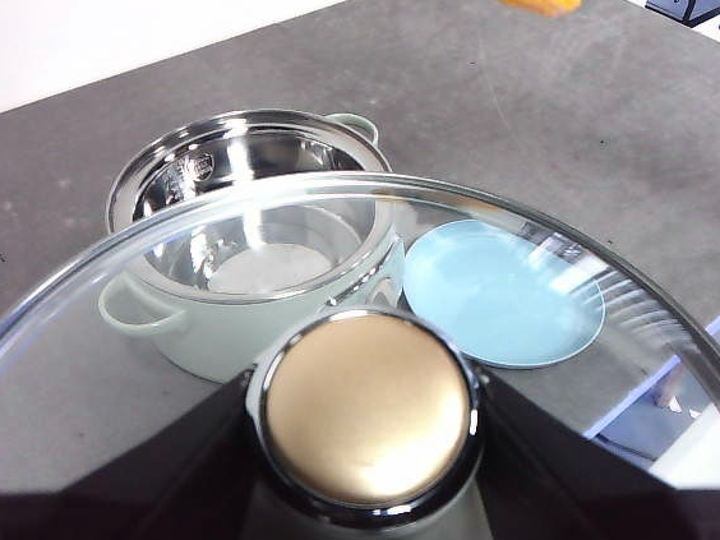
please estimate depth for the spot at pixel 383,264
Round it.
43 cm
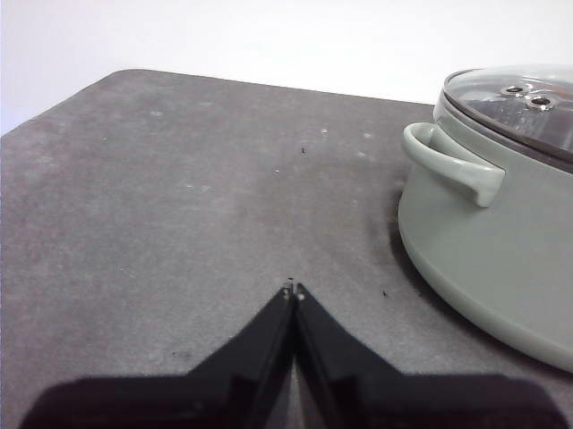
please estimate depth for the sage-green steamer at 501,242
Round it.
23 cm
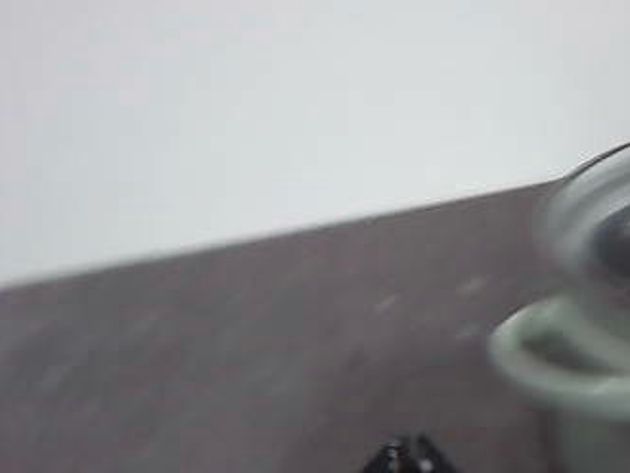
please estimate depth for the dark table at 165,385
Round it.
57 cm
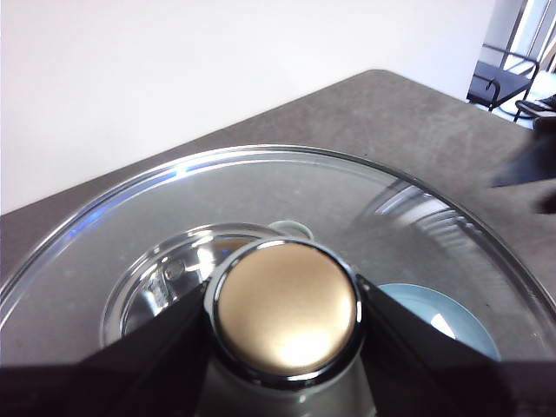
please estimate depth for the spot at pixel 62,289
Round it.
17 cm
